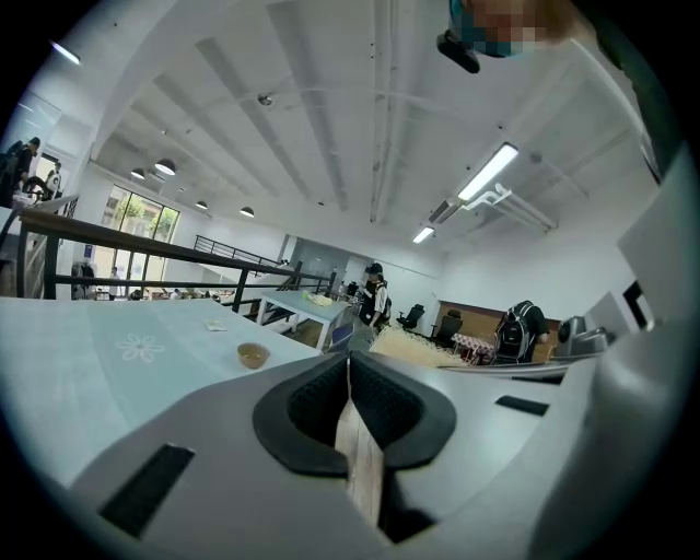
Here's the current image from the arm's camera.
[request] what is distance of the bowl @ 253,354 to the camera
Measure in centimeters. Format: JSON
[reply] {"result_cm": 49.7}
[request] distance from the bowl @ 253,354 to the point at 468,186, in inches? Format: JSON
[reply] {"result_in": 109.9}
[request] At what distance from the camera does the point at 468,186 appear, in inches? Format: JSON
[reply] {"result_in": 70.5}
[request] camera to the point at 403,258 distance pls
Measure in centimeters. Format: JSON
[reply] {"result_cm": 564.6}
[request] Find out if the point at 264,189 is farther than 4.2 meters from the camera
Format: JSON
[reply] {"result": true}
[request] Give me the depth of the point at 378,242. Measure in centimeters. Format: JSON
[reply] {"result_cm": 571.7}
